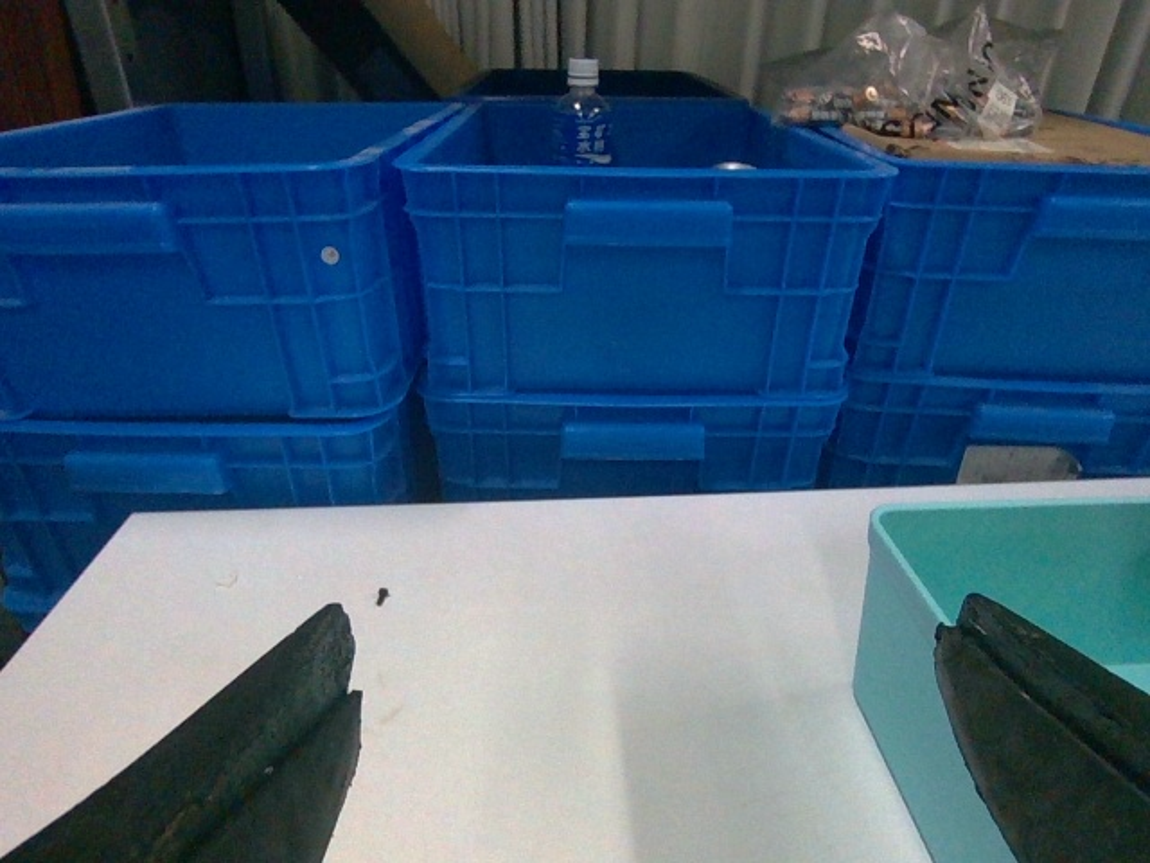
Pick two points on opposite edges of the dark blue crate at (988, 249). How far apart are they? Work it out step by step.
True size ≈ 16.0 cm
Endpoints: (982, 375), (993, 163)
Size in the image = √((993 - 982)² + (375 - 163)²) = 212 px
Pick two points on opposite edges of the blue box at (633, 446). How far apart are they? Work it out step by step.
True size ≈ 29.2 cm
Endpoints: (437, 445), (821, 447)
Size in the image = √((821 - 437)² + (447 - 445)²) = 384 px
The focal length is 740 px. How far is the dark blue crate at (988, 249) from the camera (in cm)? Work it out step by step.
Distance from the camera = focal length × true size / size in the image = 740 × 16.0 / 212 = 55.8 cm
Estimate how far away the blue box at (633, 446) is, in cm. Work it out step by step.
Distance from the camera = focal length × true size / size in the image = 740 × 29.2 / 384 = 56.3 cm
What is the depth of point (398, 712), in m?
0.359
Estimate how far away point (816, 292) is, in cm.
49.2
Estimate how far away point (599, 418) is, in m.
0.533
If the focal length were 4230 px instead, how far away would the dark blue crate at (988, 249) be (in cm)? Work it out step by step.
Distance from the camera = focal length × true size / size in the image = 4230 × 16.0 / 212 = 319.2 cm
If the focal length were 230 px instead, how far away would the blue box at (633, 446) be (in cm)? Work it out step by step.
Distance from the camera = focal length × true size / size in the image = 230 × 29.2 / 384 = 17.5 cm
